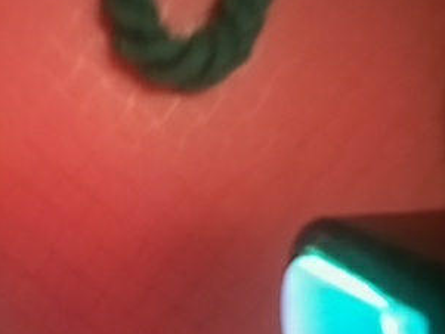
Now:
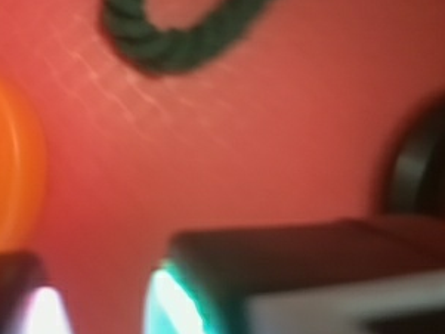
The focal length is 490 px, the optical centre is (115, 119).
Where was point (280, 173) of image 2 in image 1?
[338, 127]
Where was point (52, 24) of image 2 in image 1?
out of view
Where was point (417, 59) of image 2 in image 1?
out of view
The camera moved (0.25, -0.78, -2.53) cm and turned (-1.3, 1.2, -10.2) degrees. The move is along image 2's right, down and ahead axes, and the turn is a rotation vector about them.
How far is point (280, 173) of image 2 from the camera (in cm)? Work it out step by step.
Match in image 1: (338, 127)
Lens distortion: small
Corrected for the turn = (338, 127) rotated by (1.3, -1.2, 10.2) degrees = (322, 154)
Shift in x = 322 - 280 = 42 px
Pixels from centre = 322 - 115 = 207 px
Depth = (focal length * move right - pixels from centre * move ahead) / shift = (490 * 0.25 - 207 * (-2.53)) / 42 = (122.5 - (-523.71)) / 42 = 646.21 / 42 = 15.4 cm
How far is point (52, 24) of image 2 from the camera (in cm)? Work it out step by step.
Match in image 1: out of view, so can't triangulate
Depth ≈ 14.3 cm
